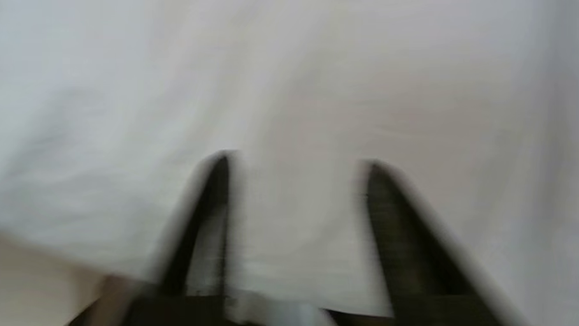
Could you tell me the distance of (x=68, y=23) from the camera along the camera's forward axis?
0.22 metres

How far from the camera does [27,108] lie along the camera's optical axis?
241 millimetres

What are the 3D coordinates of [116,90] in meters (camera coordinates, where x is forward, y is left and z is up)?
(0.217, 0.092, 0.038)

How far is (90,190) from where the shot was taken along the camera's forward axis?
0.813 feet

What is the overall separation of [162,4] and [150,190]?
97mm

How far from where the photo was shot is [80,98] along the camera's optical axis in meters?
0.23

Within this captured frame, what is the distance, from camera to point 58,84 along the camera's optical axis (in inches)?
9.04

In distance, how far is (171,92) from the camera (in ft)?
0.68

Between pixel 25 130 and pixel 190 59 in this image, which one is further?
pixel 25 130

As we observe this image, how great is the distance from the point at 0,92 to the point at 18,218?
0.318ft

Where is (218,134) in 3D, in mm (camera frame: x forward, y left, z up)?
(206, 36, 14)

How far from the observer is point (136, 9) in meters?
0.21

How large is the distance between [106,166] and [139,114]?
0.04 m

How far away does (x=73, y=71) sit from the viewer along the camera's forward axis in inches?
8.86

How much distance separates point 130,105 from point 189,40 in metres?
0.05

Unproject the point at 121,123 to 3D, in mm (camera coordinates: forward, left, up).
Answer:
(220, 91, 21)

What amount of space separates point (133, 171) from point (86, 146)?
0.111 feet

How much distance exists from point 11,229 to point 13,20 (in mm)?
158

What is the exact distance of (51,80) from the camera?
23.1cm
